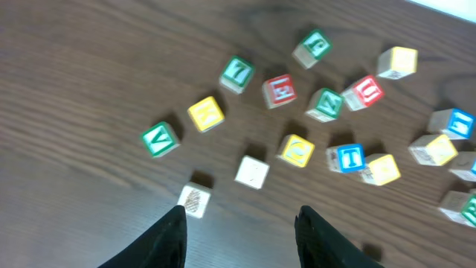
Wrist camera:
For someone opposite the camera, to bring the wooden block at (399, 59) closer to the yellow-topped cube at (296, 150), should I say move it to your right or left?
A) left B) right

B

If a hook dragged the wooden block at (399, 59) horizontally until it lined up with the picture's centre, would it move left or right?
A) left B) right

A

